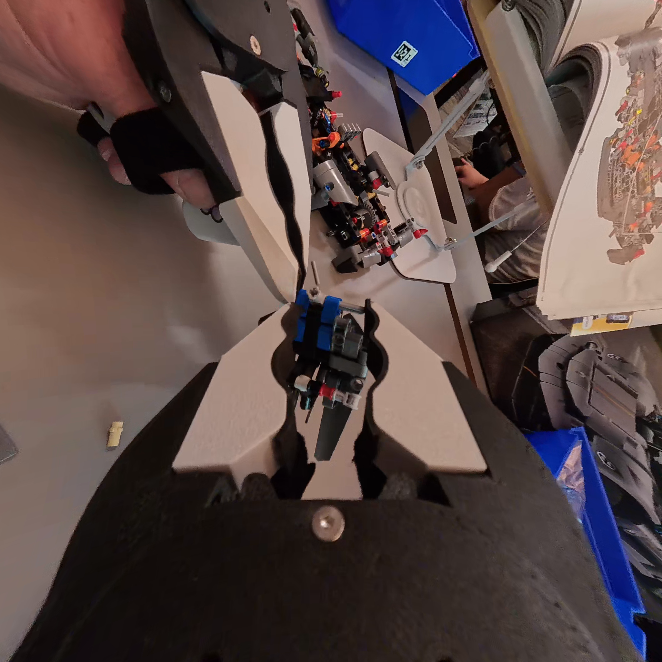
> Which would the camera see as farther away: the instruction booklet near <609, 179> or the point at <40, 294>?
the instruction booklet near <609, 179>
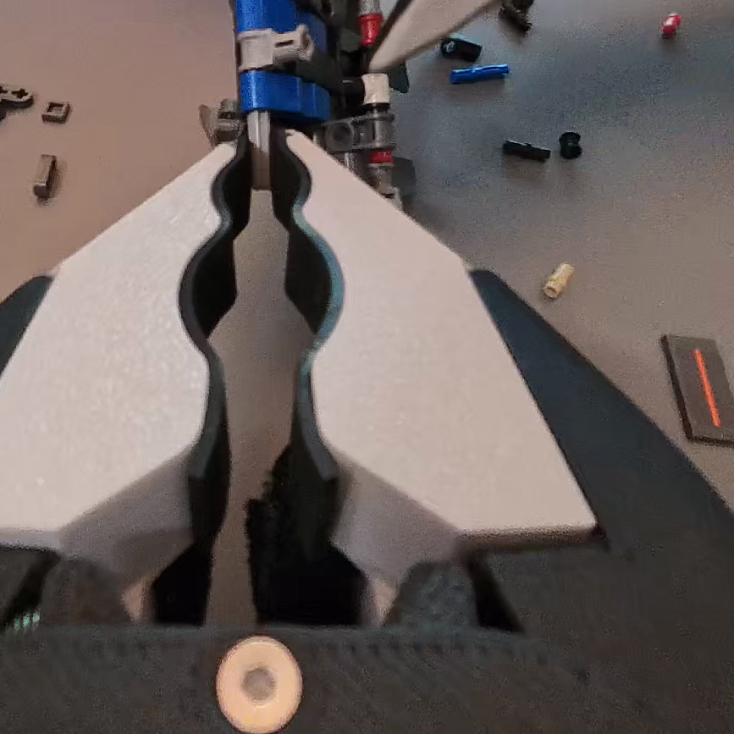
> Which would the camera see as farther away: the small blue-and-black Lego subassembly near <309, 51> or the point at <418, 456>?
the small blue-and-black Lego subassembly near <309, 51>
